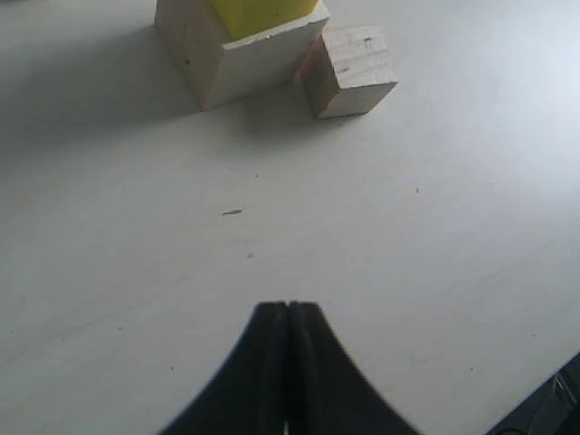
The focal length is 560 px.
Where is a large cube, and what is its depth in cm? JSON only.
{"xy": [224, 68], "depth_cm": 35.4}
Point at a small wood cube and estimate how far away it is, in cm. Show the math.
Location: (348, 70)
Opposite edges: (304, 83), (391, 58)
Apparent span = √((391 − 304)² + (83 − 58)²) = 91 px
True span ≈ 6.7 cm
Distance = focal length × true span ÷ apparent span = 560 × 6.7 ÷ 91 = 41.2 cm
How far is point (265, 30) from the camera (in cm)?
34.5
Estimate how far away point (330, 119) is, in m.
0.431
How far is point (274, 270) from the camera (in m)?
0.377
